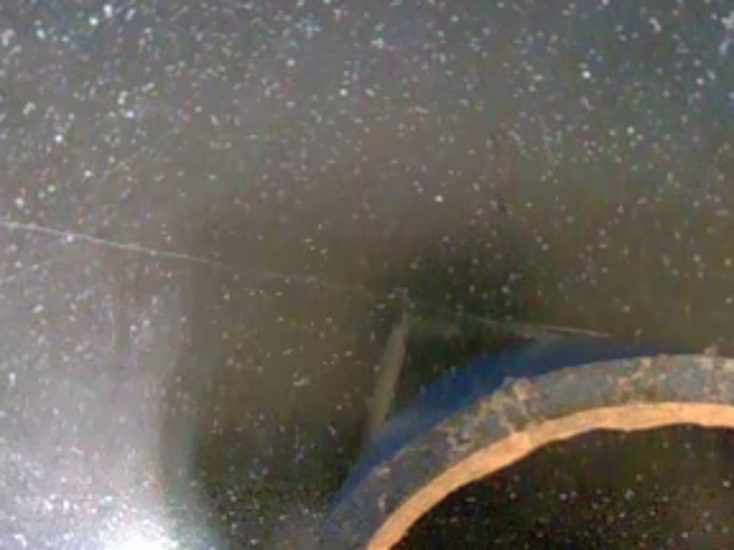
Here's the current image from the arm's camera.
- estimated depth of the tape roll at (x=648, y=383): 8.1 cm.
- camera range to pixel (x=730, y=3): 13.2 cm.
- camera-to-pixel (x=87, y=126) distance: 14.5 cm.
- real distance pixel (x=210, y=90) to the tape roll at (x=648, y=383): 9.2 cm.
